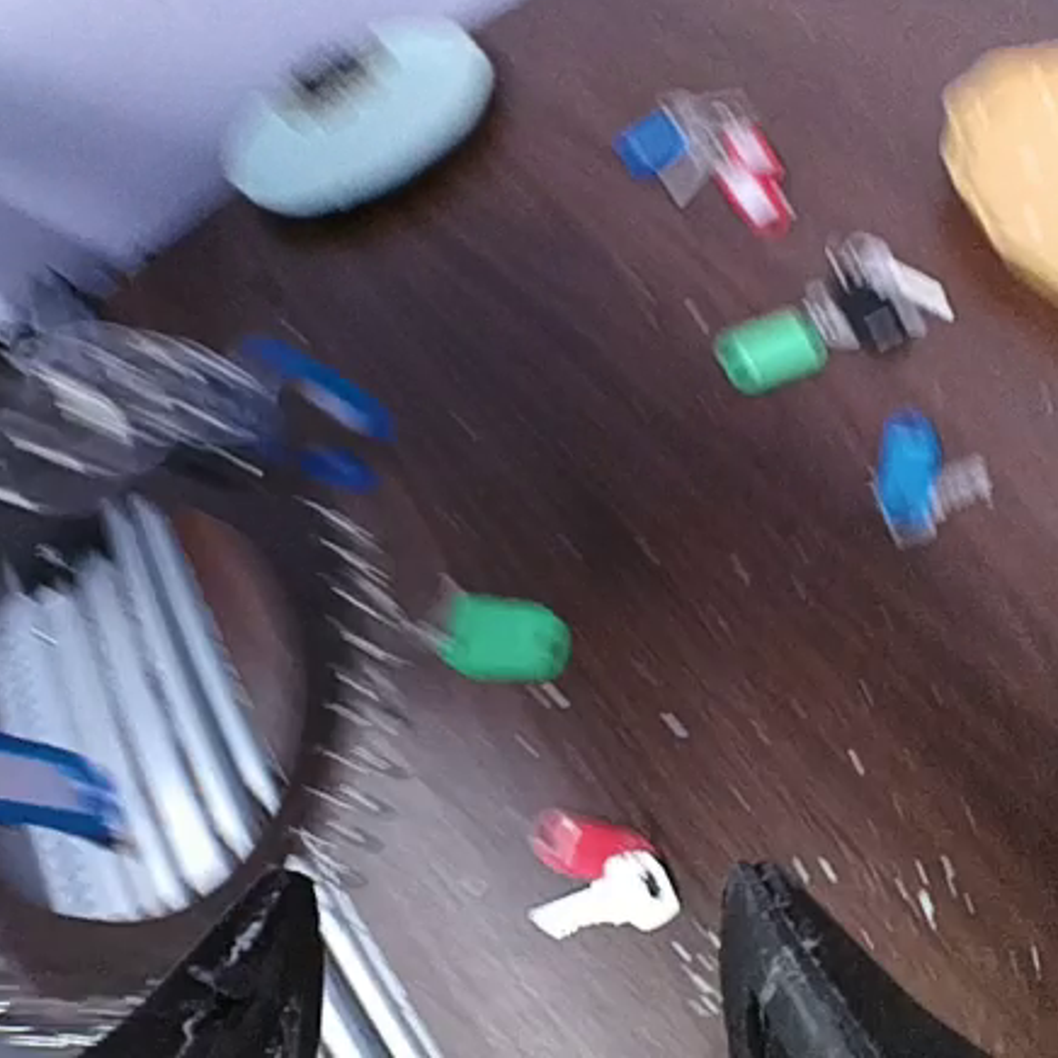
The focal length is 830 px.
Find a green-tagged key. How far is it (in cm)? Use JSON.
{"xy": [503, 639], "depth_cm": 34.2}
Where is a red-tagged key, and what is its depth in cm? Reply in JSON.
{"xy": [573, 845], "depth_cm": 29.0}
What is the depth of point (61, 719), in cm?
39.4
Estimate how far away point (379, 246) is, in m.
0.481
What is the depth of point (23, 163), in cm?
54.4
